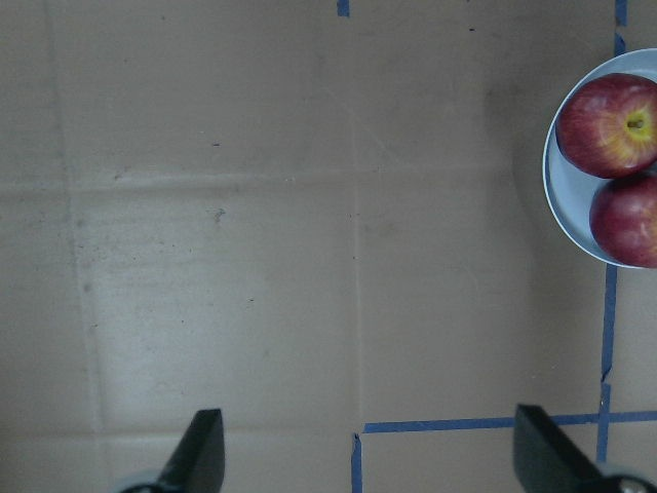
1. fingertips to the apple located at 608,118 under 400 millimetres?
yes
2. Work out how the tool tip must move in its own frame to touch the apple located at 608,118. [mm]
right: 190, up: 134, forward: 198
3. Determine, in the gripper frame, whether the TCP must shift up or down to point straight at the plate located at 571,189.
up
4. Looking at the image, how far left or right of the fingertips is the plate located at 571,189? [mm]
right: 195
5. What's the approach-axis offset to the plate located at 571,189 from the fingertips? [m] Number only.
0.259
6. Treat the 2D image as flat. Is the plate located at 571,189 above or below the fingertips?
above
